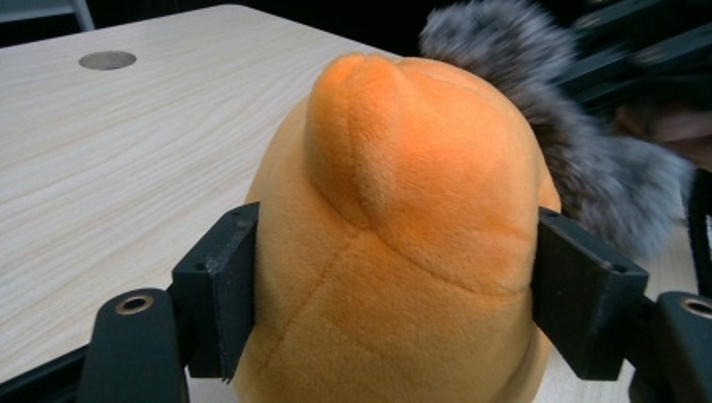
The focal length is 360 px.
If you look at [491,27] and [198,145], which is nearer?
[491,27]

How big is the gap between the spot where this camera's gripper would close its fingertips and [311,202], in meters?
0.041

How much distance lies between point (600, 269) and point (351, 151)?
0.052 metres

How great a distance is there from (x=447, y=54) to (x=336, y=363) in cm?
11.0

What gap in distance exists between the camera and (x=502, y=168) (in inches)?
2.87

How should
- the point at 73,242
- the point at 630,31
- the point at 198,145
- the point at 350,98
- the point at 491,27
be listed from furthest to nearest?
the point at 198,145, the point at 73,242, the point at 630,31, the point at 491,27, the point at 350,98

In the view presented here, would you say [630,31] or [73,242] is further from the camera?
[73,242]

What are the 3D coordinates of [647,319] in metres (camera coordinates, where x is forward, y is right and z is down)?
(0.067, 0.055, 0.022)

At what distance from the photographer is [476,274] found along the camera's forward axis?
0.072 m

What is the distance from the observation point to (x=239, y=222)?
0.085 metres

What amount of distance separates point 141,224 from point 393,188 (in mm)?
190

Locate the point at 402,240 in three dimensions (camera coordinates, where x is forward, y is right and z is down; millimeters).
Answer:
(71, 9, 8)

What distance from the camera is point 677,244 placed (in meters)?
0.249

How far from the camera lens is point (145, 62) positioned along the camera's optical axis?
0.365 m

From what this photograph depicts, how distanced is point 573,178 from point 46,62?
0.445 meters

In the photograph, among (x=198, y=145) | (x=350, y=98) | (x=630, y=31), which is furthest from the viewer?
(x=198, y=145)

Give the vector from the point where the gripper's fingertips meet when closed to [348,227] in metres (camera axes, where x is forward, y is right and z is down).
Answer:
(-0.039, -0.012, -0.001)

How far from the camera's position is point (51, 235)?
0.641 ft

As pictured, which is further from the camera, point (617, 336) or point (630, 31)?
point (630, 31)

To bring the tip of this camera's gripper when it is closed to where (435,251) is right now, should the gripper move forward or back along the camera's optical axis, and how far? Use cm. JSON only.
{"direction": "back", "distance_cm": 4.2}

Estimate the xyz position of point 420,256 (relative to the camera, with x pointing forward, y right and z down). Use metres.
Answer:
(0.071, 0.013, 0.011)

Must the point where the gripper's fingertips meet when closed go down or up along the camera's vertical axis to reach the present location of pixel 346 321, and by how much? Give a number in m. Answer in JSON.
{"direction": "down", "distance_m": 0.018}

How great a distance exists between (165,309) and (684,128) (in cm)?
17.5

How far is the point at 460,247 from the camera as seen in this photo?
0.234 feet

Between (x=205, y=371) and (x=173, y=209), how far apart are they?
17.0 centimetres

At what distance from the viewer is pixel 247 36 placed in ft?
1.486

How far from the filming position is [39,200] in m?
0.213
